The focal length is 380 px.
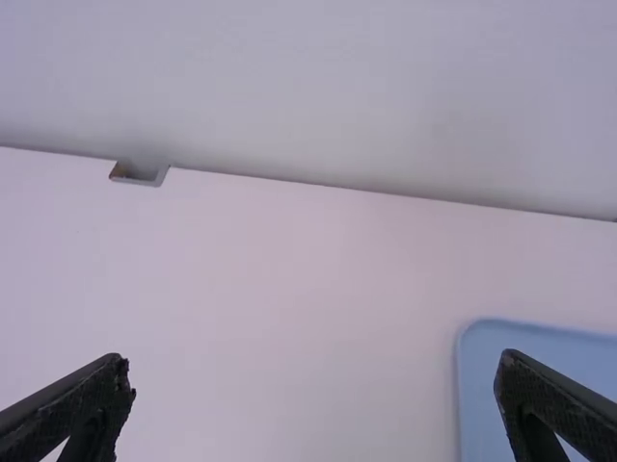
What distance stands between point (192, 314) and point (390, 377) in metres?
0.188

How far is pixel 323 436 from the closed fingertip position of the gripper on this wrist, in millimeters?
240

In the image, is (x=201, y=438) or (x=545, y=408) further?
(x=201, y=438)

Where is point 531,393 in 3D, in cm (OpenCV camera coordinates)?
(4.7, 3.3, 7.9)

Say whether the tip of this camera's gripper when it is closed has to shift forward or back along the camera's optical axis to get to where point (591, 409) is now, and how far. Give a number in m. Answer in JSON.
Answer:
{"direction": "back", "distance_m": 0.031}

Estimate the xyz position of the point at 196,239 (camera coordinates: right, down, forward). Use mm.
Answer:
(-119, 4, 397)

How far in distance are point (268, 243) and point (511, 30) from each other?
284 mm

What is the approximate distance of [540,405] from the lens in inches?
3.00

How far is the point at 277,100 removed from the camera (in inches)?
15.09

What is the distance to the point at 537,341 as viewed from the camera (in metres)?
0.342

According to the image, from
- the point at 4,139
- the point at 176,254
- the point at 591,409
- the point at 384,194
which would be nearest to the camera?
the point at 591,409

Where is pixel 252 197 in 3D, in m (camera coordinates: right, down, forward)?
(-0.065, -0.043, 0.429)

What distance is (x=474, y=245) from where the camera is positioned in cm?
40.0

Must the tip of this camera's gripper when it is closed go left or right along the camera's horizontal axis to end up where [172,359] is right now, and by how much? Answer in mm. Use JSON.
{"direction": "left", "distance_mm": 121}

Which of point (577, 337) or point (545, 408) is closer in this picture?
point (545, 408)

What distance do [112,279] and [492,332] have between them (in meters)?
0.365

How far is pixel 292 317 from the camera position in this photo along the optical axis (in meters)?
0.353

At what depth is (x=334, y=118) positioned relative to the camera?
39.2 cm

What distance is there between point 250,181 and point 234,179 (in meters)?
0.019

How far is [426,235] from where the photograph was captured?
407mm

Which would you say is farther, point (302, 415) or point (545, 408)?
point (302, 415)

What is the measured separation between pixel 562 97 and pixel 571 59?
3.6 cm

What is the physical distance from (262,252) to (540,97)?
298 mm

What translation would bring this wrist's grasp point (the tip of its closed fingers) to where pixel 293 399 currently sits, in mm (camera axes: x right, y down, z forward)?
(-14, 102, 219)

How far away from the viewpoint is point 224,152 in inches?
17.84

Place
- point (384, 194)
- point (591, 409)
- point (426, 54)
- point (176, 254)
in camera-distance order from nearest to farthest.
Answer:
1. point (591, 409)
2. point (426, 54)
3. point (176, 254)
4. point (384, 194)

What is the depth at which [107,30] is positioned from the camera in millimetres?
348
